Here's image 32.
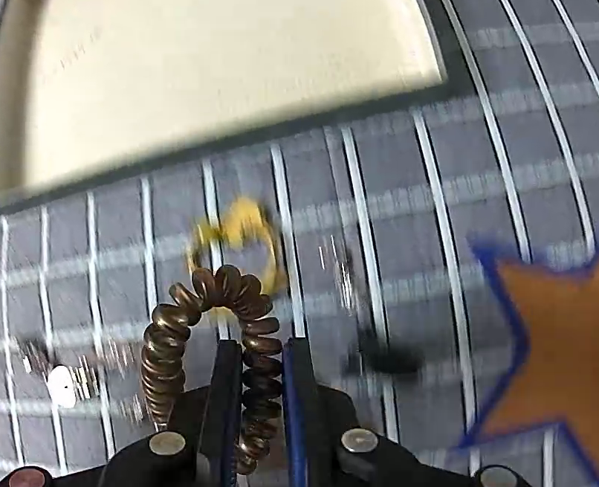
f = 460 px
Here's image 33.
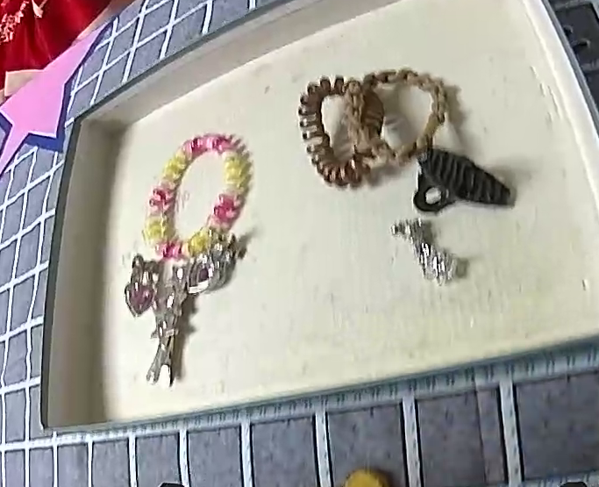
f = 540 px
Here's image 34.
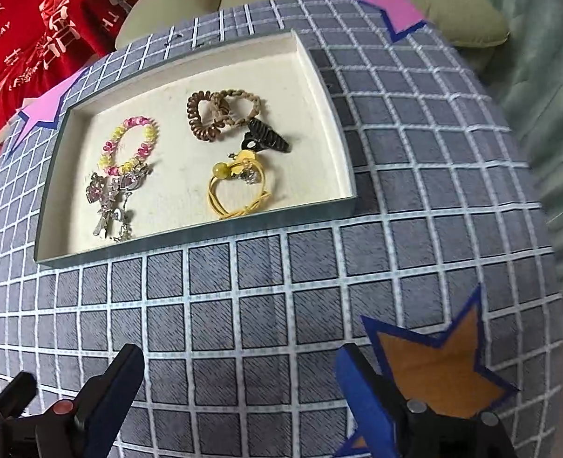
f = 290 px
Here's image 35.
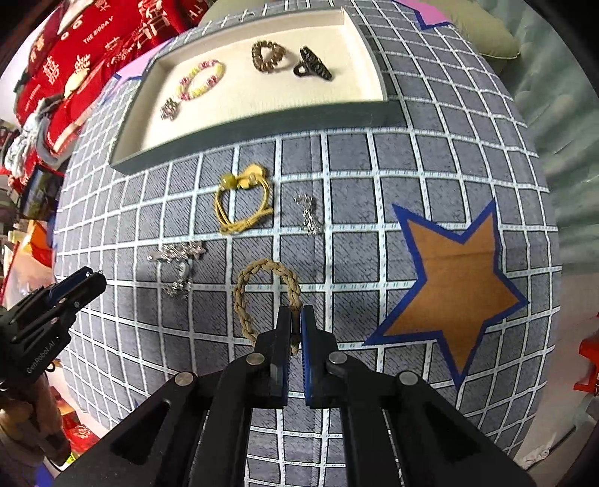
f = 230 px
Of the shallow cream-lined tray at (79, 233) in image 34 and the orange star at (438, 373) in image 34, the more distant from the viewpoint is the shallow cream-lined tray.
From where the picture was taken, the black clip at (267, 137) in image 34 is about 21.8 cm away.
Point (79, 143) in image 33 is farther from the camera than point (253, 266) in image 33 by 8.8 cm.
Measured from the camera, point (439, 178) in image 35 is 15.1 cm away.
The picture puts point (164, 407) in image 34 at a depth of 17.5 cm.
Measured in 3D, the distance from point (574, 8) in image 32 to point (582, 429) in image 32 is 23.7 cm.
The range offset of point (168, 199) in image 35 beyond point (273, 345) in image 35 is 11.3 cm.
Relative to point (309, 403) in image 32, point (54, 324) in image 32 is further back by 14.5 cm.
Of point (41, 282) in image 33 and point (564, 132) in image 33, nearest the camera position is point (564, 132) in image 33.
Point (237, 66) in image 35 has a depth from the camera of 19.9 cm.
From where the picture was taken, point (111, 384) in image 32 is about 22.4 cm away.
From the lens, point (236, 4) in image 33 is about 35.1 cm away.
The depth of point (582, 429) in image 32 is 17.7 cm.
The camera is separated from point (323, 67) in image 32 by 23.4 cm.
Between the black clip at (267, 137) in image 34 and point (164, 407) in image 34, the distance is 22.6 cm.
